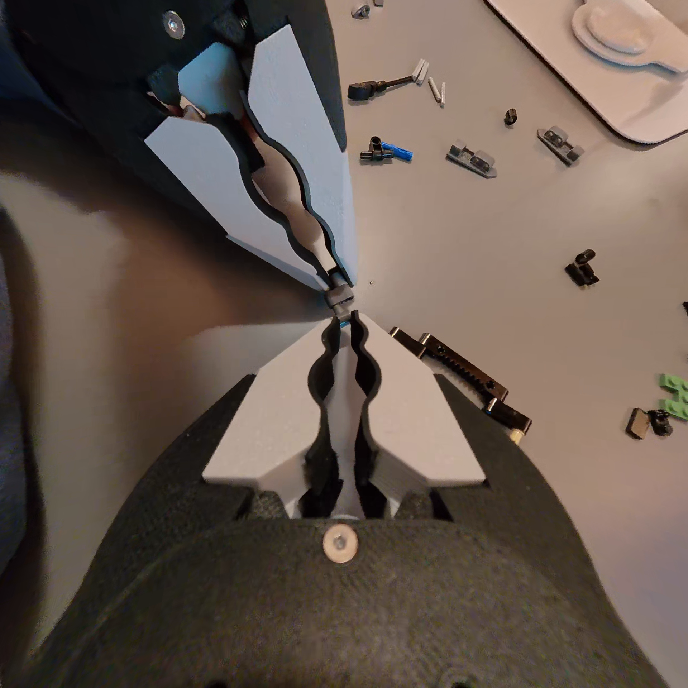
Depth reading at the spot at (614, 649), in cm?
4.2

Guess how far the blue pin at pixel (403, 153) is from the lens. In cm, please.
20.3

How far does the camera sit from the spot at (170, 478), in cm?
6.3

Is the spot at (399, 284) further back in the scene than the spot at (369, 58)? Yes or no?
no

